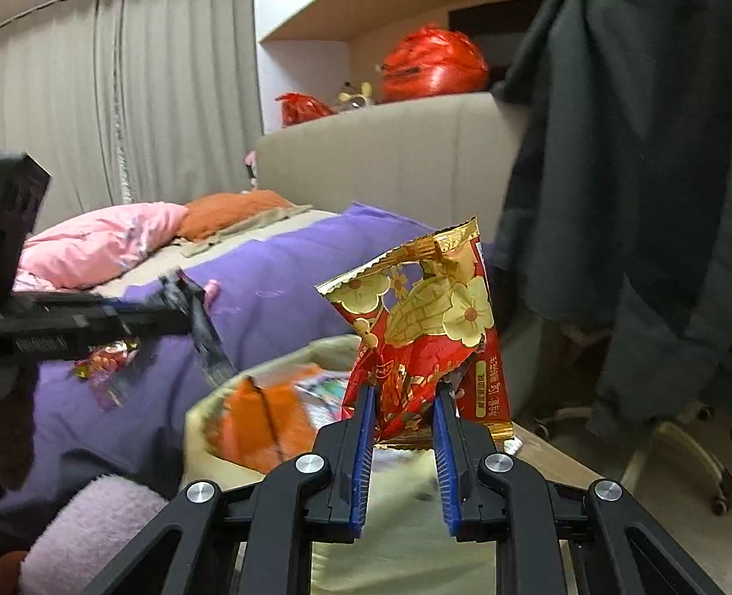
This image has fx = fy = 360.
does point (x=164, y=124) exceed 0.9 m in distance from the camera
yes
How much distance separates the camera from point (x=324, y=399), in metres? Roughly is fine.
0.26
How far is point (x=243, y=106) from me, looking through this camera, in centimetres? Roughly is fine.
219
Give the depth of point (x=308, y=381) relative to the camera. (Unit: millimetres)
282
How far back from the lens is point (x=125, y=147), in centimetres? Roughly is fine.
179
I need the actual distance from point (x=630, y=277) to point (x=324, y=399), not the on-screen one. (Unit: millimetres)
357
